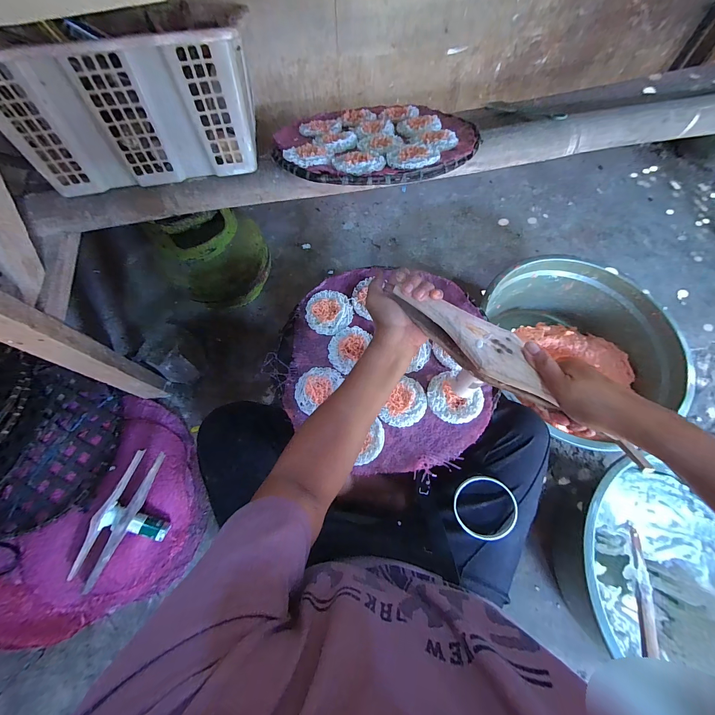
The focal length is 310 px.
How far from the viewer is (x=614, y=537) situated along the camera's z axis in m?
0.619

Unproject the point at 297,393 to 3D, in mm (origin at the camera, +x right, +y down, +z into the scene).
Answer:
(-92, 56, 480)

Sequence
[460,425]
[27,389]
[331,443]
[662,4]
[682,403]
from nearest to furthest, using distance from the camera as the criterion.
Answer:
[331,443] < [460,425] < [682,403] < [27,389] < [662,4]

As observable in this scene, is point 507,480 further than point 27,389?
No

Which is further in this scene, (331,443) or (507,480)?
(507,480)

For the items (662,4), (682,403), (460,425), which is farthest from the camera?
(662,4)

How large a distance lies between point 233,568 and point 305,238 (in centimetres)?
91.3

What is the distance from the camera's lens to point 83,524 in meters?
0.632

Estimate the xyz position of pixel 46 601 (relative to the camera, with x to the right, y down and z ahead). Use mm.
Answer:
(-593, 465, 595)

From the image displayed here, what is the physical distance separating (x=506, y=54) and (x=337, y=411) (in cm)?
111.2

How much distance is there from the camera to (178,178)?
50.8 centimetres

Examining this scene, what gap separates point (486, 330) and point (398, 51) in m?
0.879

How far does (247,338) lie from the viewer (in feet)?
2.730

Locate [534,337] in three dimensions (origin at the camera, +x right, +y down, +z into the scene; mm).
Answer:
(424, -48, 746)

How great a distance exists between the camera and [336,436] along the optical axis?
1.198 feet

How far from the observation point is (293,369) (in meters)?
0.502

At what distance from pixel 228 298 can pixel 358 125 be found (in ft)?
1.490

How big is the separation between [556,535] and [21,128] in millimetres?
1103

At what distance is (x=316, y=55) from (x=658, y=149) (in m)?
1.203

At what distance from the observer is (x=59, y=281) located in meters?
0.510

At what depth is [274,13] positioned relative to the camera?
69.1cm

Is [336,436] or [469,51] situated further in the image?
[469,51]

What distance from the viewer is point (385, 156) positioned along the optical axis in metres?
0.488
